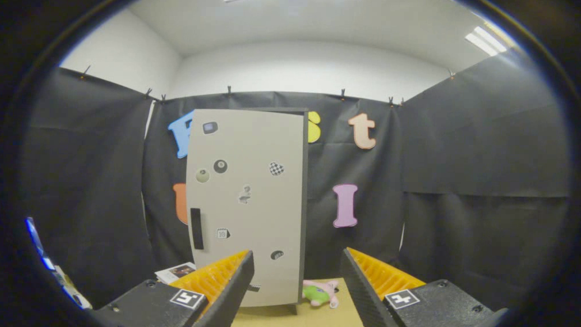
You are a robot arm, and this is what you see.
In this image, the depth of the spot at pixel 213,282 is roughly 3.2 inches.
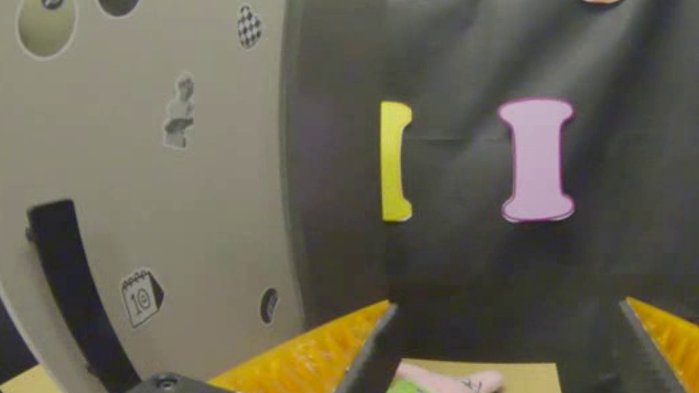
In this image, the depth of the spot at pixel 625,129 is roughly 25.9 inches.
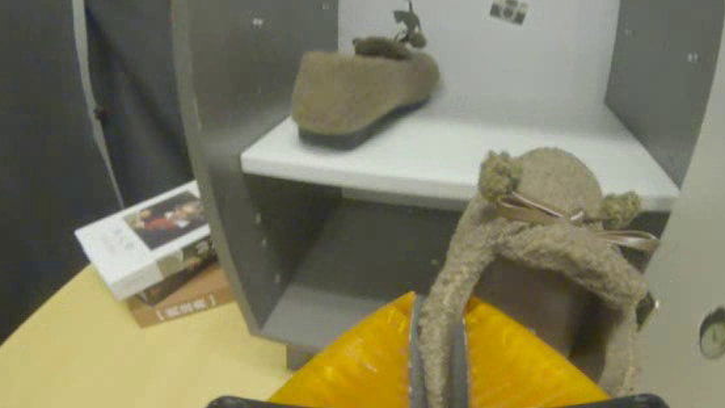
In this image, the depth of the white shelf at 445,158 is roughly 13.3 inches.
